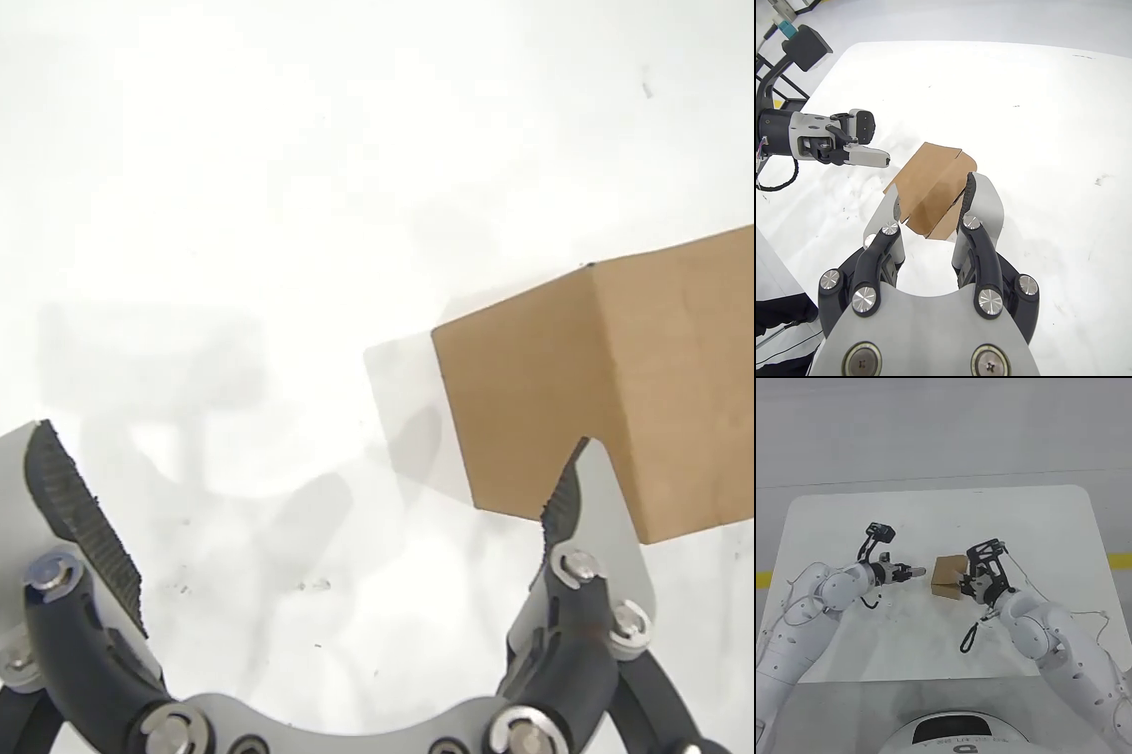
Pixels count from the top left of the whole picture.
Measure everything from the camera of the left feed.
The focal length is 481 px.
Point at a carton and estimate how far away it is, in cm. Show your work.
Location: (681, 396)
Edge pixels: (655, 251), (720, 524)
Apparent size = √((720 - 655)² + (524 - 251)²) = 281 px
True size ≈ 7.9 cm
Depth = focal length × true size / apparent size = 481 × 7.9 / 281 = 13.5 cm
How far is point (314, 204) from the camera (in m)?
0.183
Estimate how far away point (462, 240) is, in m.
0.209
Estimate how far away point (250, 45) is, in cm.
17.5
